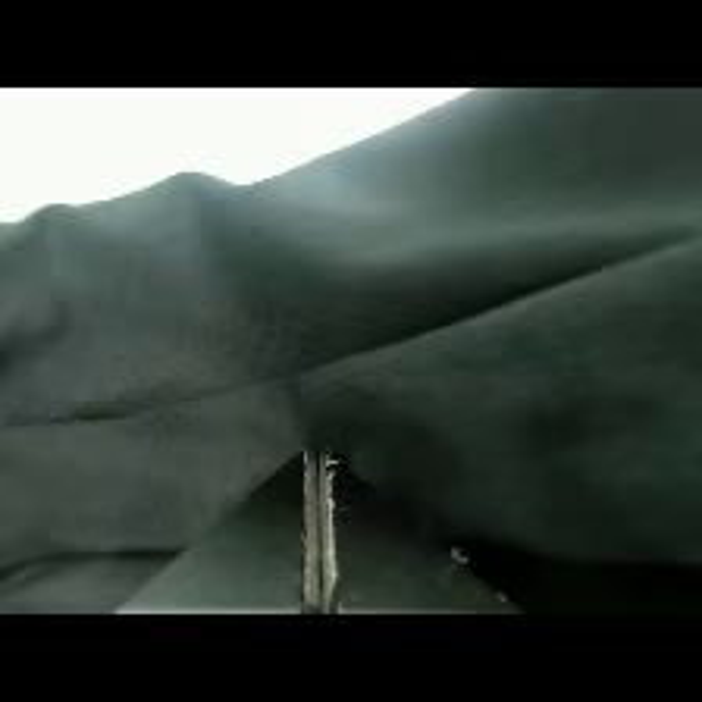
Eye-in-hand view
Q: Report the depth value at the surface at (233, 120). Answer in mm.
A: 232
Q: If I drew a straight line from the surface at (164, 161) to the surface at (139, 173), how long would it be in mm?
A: 9
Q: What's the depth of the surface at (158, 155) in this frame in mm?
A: 217
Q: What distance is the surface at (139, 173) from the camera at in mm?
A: 214
